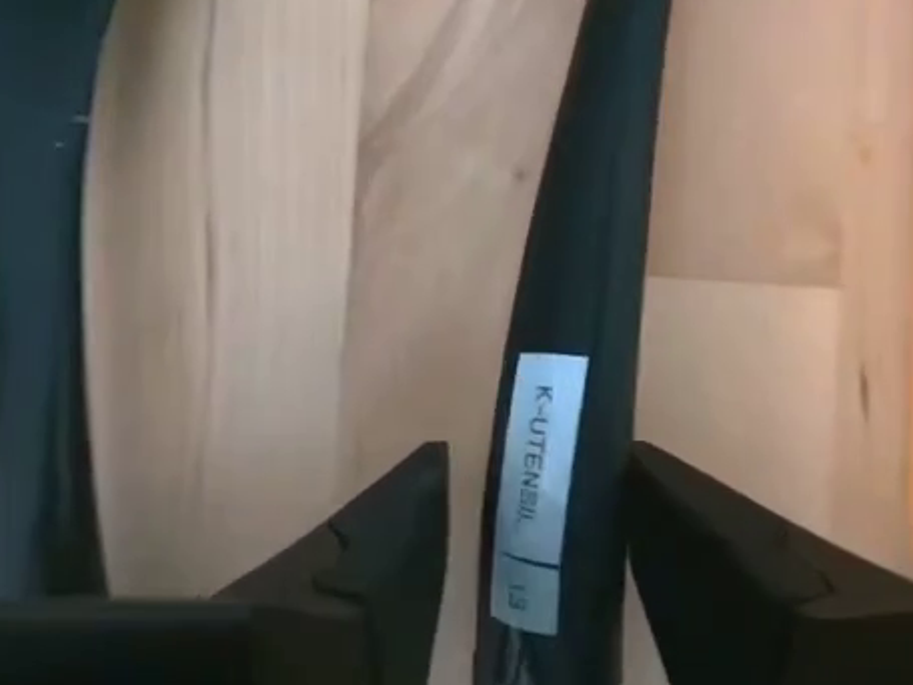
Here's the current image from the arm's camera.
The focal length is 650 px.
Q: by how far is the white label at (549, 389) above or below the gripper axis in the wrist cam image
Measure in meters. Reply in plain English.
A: Move 0.017 m up.
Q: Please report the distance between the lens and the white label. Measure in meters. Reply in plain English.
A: 0.095 m from the camera.
